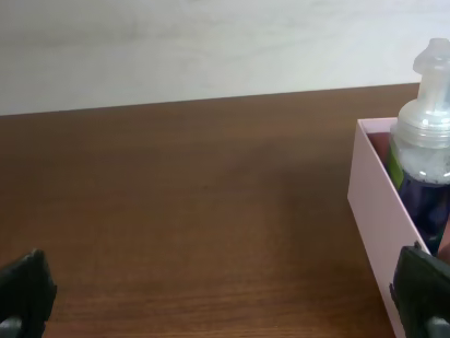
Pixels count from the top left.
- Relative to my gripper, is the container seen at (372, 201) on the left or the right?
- Right
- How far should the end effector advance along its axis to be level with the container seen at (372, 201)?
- ~6.7in
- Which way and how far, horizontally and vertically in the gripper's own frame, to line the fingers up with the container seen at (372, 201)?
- 4.8in to the right and 4.0in down
